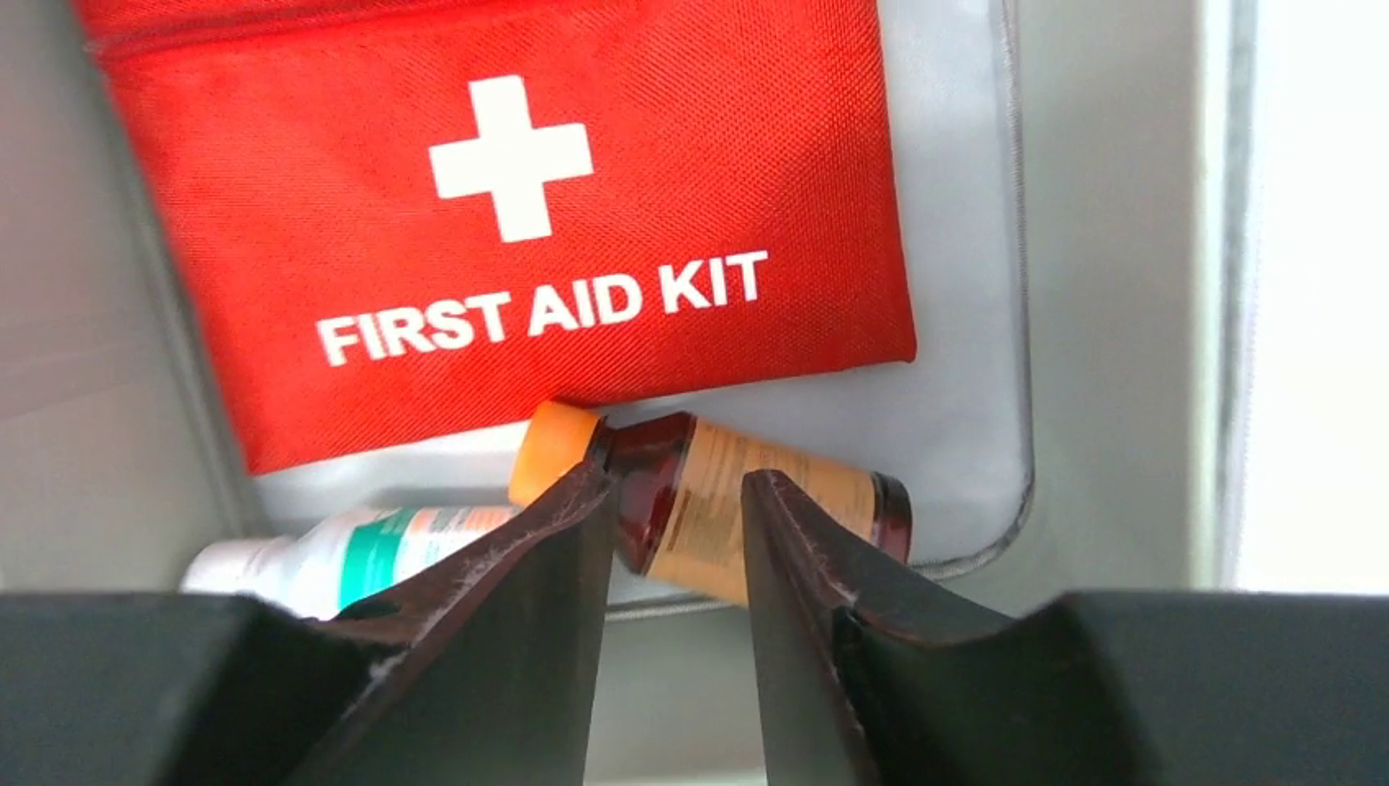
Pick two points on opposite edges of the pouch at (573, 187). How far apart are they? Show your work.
True size ≈ 18.2 cm
Edges: (167, 237), (890, 149)
Size in pixels = √((890 - 167)² + (237 - 149)²) = 728 px
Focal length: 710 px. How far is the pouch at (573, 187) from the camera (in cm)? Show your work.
Depth = focal length · true size / size in pixels = 710 · 18.2 / 728 = 17.8 cm
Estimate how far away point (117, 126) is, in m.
0.178
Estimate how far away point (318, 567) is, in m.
0.184
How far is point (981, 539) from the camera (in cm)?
21.7
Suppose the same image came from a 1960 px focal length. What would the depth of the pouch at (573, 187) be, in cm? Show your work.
Depth = focal length · true size / size in pixels = 1960 · 18.2 / 728 = 49.0 cm
